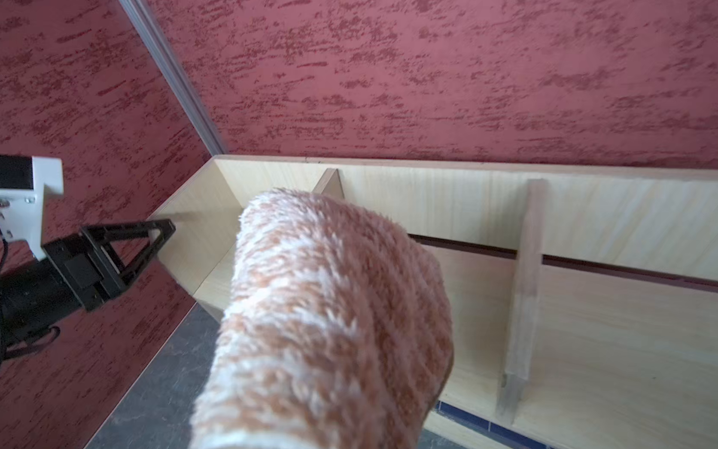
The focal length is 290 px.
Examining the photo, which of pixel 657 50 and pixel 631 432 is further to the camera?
pixel 657 50

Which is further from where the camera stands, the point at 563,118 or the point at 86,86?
the point at 86,86

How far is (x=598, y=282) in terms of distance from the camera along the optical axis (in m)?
0.283

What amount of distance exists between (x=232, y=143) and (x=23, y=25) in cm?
39.5

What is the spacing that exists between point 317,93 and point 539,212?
45.3 cm

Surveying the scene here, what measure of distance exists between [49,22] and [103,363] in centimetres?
61.0

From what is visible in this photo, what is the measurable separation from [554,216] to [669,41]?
0.897 feet

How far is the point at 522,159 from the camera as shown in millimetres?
500

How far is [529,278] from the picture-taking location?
0.178 meters

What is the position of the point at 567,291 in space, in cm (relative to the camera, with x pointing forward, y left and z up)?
(28.4, -19.0, -5.8)

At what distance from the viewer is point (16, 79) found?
41.9cm

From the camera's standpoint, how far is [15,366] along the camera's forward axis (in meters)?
0.447

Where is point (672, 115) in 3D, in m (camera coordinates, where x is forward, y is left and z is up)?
(0.396, -0.385, 0.124)

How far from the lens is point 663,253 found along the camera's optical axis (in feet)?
0.782

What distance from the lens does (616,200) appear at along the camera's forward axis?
0.225 metres

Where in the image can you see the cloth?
[328,317]

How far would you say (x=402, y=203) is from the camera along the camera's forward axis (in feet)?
1.005

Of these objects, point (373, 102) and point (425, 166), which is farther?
point (373, 102)
